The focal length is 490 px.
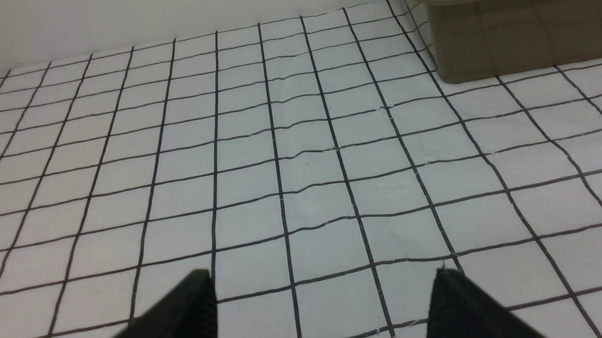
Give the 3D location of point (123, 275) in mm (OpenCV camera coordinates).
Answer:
(-113, 68, 314)

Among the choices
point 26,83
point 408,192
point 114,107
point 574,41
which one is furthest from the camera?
point 26,83

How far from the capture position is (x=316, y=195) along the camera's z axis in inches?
13.43

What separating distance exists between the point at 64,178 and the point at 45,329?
14.8 cm

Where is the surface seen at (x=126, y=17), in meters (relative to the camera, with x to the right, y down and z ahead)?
(-0.194, -0.169, 0.559)

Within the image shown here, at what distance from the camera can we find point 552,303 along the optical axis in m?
0.251

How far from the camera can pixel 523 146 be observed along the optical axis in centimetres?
34.4

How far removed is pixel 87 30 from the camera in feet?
1.855

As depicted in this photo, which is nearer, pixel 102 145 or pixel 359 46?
pixel 102 145

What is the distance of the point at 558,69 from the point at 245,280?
1.033 feet

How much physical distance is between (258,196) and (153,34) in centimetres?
31.5

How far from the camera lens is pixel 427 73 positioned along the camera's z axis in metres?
0.438

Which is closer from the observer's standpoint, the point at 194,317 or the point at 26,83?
the point at 194,317

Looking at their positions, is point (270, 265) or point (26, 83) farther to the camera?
point (26, 83)

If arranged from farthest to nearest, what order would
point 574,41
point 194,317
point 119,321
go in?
1. point 574,41
2. point 119,321
3. point 194,317

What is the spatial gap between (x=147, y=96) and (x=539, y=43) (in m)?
0.353

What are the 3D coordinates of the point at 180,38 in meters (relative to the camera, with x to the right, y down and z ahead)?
(-0.138, -0.150, 0.574)

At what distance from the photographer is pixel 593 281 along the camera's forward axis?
0.841ft

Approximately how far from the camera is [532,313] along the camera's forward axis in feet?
0.816

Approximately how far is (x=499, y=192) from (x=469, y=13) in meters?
0.136

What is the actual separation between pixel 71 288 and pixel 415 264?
0.215 m

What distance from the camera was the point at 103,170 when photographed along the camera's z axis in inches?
15.93

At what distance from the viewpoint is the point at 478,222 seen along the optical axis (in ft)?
0.981
